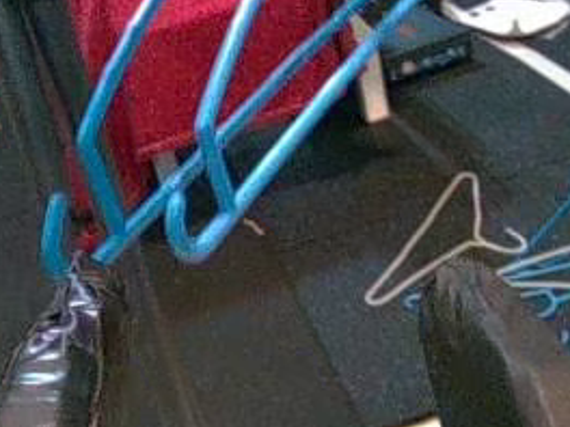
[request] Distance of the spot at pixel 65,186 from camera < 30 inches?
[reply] Yes.
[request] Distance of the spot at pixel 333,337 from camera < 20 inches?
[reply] No.
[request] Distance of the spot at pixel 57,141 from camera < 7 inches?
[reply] No.
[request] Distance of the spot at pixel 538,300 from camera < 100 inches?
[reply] Yes.
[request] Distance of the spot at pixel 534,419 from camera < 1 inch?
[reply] No.
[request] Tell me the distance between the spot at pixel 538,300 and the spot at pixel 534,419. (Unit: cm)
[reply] Measured point to point, the spot at pixel 538,300 and the spot at pixel 534,419 are 126.6 centimetres apart.
